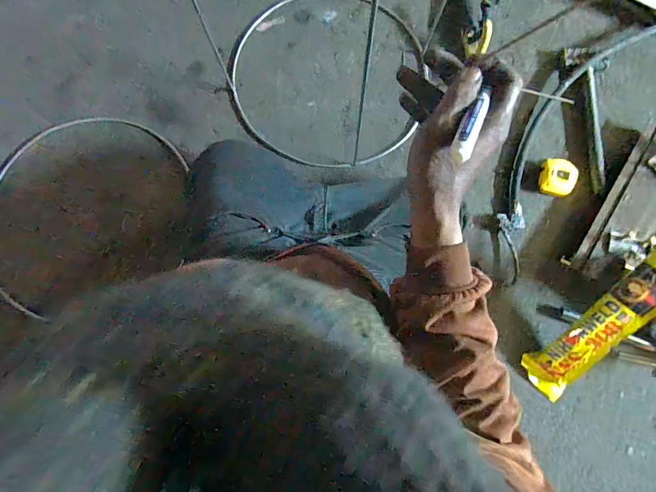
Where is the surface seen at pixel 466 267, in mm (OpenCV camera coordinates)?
(122, 18, 333)

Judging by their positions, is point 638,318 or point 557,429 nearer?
point 638,318

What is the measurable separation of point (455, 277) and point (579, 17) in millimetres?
838

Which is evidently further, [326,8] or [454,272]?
[326,8]

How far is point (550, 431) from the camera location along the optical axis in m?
0.708

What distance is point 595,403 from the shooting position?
28.19 inches

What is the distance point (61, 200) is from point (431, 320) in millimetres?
833

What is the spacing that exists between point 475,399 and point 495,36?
2.603 feet

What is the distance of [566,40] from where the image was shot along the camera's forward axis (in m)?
0.798

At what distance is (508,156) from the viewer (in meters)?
0.792

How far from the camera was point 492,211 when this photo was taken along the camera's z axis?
0.767 meters

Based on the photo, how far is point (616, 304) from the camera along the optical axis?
63.0 cm

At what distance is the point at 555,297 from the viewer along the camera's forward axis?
739 mm

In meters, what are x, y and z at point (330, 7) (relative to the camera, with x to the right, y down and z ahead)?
(0.007, -0.541, 0.854)

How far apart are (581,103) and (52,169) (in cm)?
112.4

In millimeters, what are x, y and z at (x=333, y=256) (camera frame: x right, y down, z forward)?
(8, 11, 417)

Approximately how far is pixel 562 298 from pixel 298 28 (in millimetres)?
793

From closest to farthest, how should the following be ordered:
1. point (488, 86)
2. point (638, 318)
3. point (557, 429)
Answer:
point (488, 86) < point (638, 318) < point (557, 429)

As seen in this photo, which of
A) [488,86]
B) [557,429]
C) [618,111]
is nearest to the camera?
[488,86]

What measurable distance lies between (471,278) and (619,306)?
0.471 metres

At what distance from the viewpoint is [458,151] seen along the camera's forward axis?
27.4 centimetres

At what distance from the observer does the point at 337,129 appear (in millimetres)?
815

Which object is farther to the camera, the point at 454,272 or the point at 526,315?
the point at 526,315
